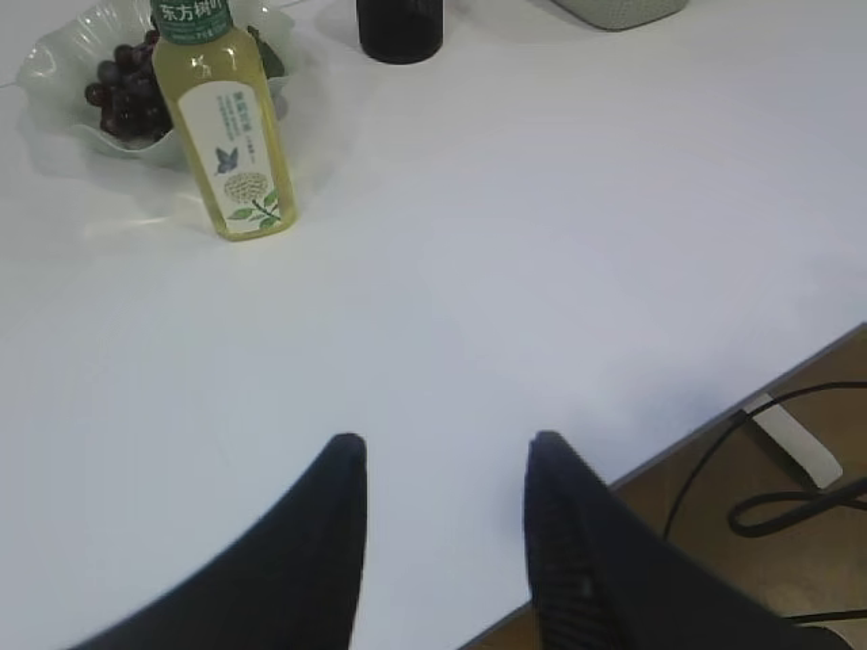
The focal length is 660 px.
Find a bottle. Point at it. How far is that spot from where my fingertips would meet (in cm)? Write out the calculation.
Where the fingertips would meet: at (446, 478), depth ≈ 12.0 cm
Bottle: at (209, 71), depth ≈ 38.1 cm
Ahead = object depth - fingertip depth = 38.1 - 12.0 = 26.1 cm
Right of the fingertips ≈ -13.0 cm
Down from the fingertips ≈ -16.4 cm
Distance = √(ahead² + right² + down²) = √(26.1² + (-13.0)² + (-16.4)²) = 33.5 cm
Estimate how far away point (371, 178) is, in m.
0.525
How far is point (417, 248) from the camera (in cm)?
47.7
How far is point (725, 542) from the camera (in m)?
1.119
